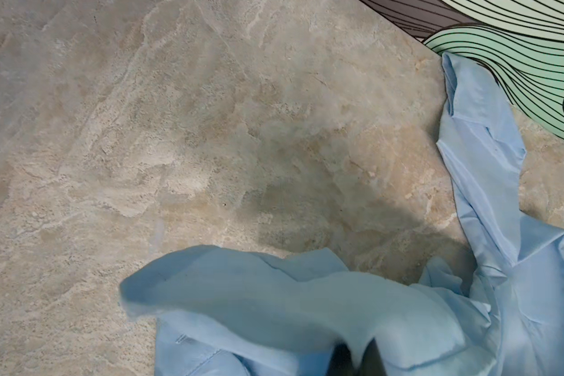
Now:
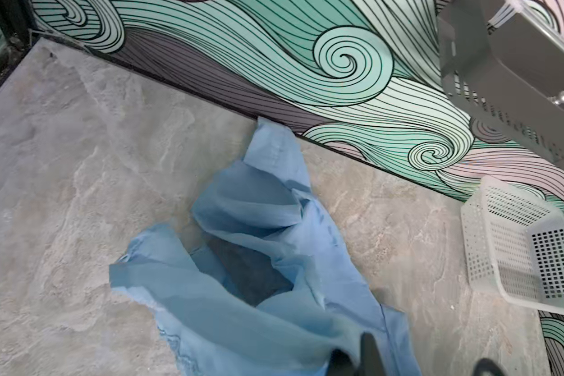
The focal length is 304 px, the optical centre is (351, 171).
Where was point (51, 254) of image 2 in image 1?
[104, 110]
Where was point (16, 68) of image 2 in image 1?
out of view
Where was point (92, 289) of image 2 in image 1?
[147, 166]
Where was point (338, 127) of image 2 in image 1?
[478, 35]
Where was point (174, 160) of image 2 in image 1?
[265, 31]
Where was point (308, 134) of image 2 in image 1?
[431, 41]
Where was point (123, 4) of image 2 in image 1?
out of view
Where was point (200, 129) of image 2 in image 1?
[301, 0]
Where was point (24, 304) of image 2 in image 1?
[65, 164]
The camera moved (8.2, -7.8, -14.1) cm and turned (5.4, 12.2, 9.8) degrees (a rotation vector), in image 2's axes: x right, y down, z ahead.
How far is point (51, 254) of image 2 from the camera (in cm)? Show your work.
In image 1: (104, 110)
Lens distortion: small
With the camera's turn undone = (104, 110) rotated by (-5.4, -12.2, -9.8) degrees = (-31, 187)
Shift in x = -31 - 51 = -82 px
Pixels from centre = -31 - 351 = -382 px
Depth = (focal length * move right - pixels from centre * move ahead) / shift = (304 * 8.2 - (-382) * (-14.1)) / (-82) = (2492.8 - 5386.2) / (-82) = -2893.4 / (-82) = 35.3 cm
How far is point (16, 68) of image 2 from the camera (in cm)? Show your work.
In image 1: out of view, so can't triangulate
Depth by eye ~ 41.4 cm
